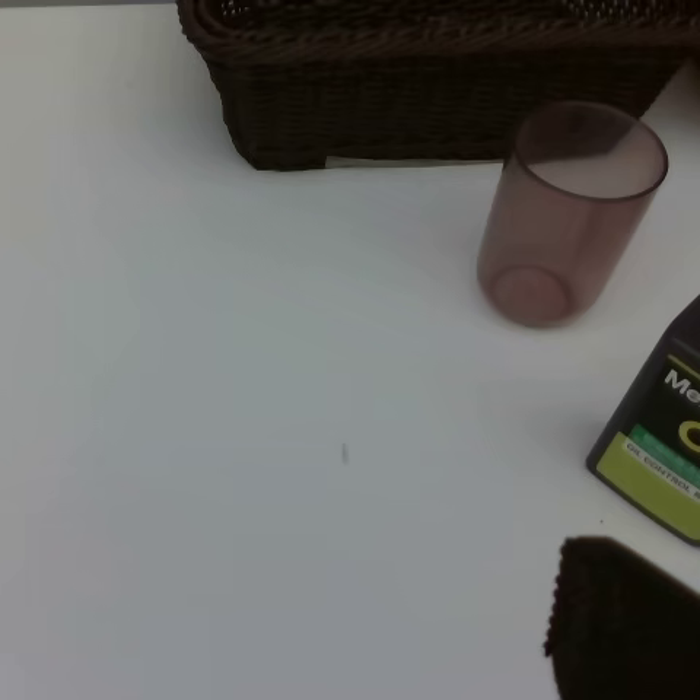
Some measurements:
**Would you mind estimating how wide the mauve cup is?**
2.6 inches

**what length is the mauve cup**
4.6 inches

**Please compute the straight-line distance between the dark brown basket at (318, 79) and the mauve cup at (585, 168).**
6.0 inches

**How far back from the lens is the bottle?**
15.0 inches

